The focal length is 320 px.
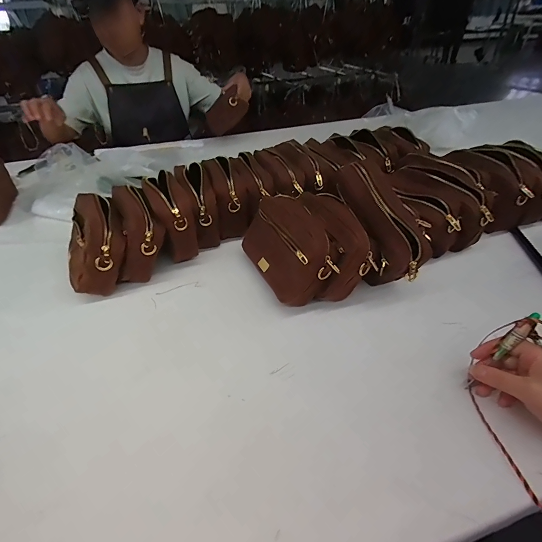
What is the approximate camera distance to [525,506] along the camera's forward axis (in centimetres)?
30.6

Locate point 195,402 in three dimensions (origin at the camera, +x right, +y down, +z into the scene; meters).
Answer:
(-0.098, 0.172, 0.423)

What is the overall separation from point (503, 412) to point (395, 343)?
141 mm

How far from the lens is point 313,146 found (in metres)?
0.795

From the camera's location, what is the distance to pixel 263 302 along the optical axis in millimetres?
527

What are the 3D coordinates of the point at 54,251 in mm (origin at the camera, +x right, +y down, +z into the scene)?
(-429, -39, 643)

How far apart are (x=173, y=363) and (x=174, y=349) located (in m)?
0.024

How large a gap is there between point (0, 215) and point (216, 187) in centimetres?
58.5

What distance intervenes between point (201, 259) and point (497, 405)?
0.496m

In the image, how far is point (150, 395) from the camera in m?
0.428

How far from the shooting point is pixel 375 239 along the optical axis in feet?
1.570

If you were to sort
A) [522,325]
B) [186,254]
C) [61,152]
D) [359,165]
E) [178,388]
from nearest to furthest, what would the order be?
[522,325] → [178,388] → [359,165] → [186,254] → [61,152]

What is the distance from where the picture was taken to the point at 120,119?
1310 mm

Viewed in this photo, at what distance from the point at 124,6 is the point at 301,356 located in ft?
4.264

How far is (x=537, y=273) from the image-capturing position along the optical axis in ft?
1.881

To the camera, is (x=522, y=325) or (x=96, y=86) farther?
(x=96, y=86)

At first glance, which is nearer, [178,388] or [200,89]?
[178,388]

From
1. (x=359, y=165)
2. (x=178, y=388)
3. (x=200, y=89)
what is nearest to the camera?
(x=178, y=388)

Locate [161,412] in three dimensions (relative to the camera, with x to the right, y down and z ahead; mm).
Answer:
(-139, 180, 412)

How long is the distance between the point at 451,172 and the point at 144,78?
1.217m

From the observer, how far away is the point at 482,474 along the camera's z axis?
0.334m

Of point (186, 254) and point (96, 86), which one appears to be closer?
point (186, 254)

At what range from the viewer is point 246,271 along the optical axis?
0.575 meters
